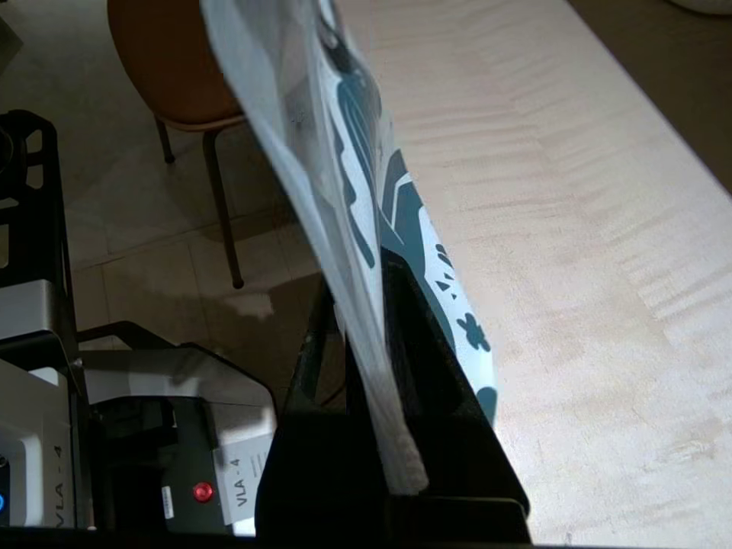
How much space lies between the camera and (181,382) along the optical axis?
73.6cm

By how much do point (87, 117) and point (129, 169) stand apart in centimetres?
25.3

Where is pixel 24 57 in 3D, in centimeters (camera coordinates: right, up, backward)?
(-107.1, 68.3, -143.8)

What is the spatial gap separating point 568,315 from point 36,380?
0.38 metres

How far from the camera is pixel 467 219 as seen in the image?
0.27m

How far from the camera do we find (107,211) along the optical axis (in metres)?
1.19

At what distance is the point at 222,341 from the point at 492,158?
34.76 inches

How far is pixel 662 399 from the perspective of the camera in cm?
23.1

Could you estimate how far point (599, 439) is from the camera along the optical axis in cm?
22.1

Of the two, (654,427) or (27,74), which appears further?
(27,74)

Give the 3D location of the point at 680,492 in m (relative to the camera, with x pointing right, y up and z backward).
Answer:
(0.130, -0.091, -0.214)

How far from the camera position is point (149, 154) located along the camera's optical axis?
1.28 meters

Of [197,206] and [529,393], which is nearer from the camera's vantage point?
[529,393]

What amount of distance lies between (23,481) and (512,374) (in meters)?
0.35

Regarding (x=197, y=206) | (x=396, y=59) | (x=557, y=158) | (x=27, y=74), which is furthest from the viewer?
(x=27, y=74)

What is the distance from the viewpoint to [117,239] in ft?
3.79

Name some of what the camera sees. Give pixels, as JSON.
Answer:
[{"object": "bag", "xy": [359, 160]}]

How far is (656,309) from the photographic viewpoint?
9.88 inches
